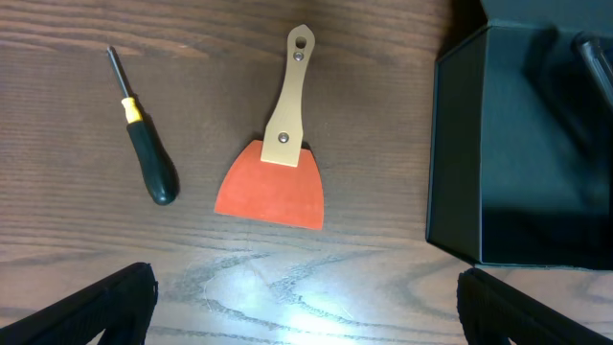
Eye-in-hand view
To nest the black screwdriver seen at (x=156, y=167) onto the orange scraper seen at (x=271, y=191), which horizontal direction must the black screwdriver seen at (x=156, y=167) move as the camera sees it: right or left? Format: JSON

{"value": "right"}

Which appears later when sweeping across the photo from left to right, the beige handle seen at (x=283, y=127) or the black screwdriver seen at (x=156, y=167)? Format: JSON

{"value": "the beige handle"}

